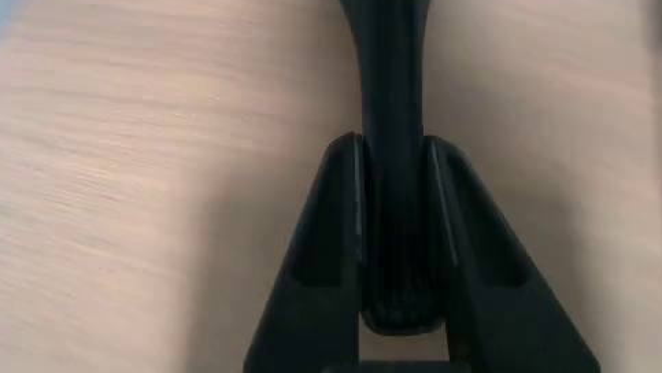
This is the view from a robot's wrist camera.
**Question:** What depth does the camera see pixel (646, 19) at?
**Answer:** It's about 16.2 cm away.

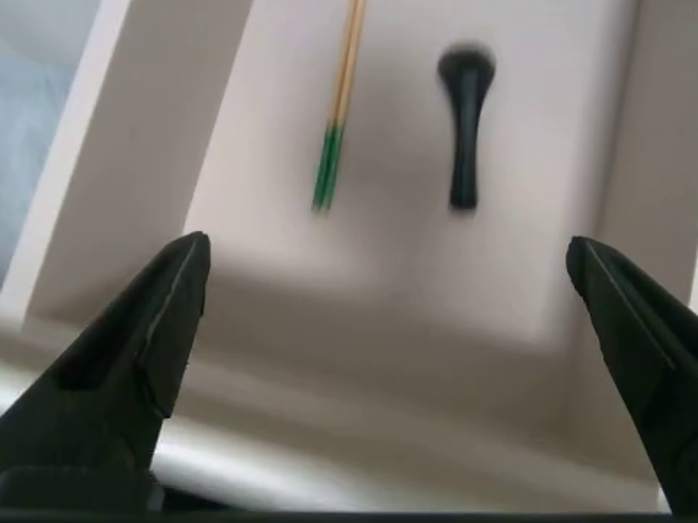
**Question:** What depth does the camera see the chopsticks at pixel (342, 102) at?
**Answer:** It's about 40.6 cm away.

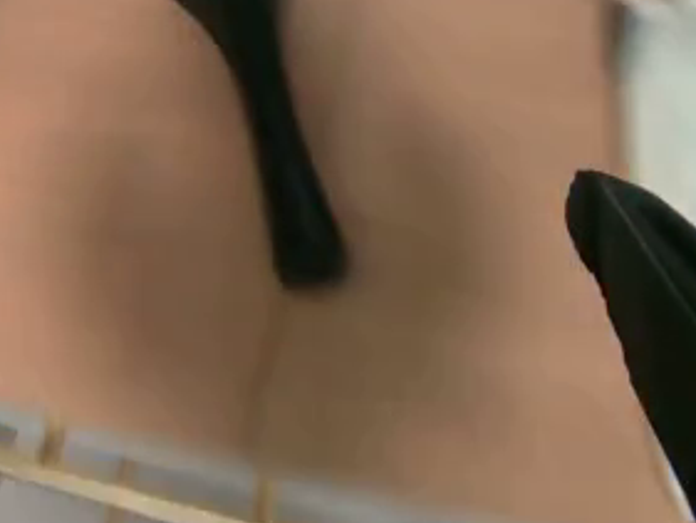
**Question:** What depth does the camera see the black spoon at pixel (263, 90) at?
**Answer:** It's about 28.7 cm away.

